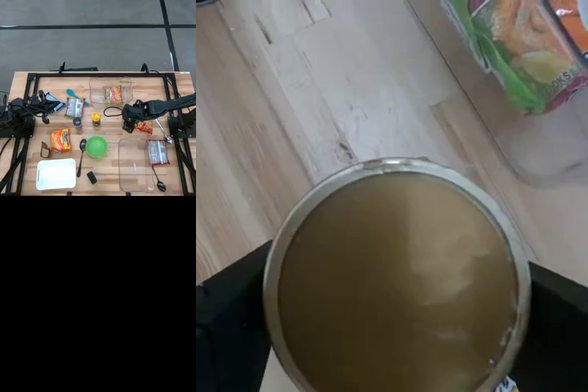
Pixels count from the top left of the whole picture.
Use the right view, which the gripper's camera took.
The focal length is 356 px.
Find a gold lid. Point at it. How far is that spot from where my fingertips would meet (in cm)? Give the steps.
Where the fingertips would meet: pixel (385, 258), depth: about 10.9 cm
Gold lid: pixel (397, 273), depth: about 7.6 cm
Ahead = object depth - fingertip depth = 7.6 - 10.9 = -3.3 cm
Right of the fingertips: about -0.1 cm
Down from the fingertips: about -0.2 cm
Distance = sqrt(ahead^2 + right^2 + down^2) = sqrt((-3.3)^2 + (-0.1)^2 + (-0.2)^2) = 3.3 cm
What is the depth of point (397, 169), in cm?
7.8
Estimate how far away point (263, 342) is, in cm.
8.5
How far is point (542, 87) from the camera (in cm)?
15.8
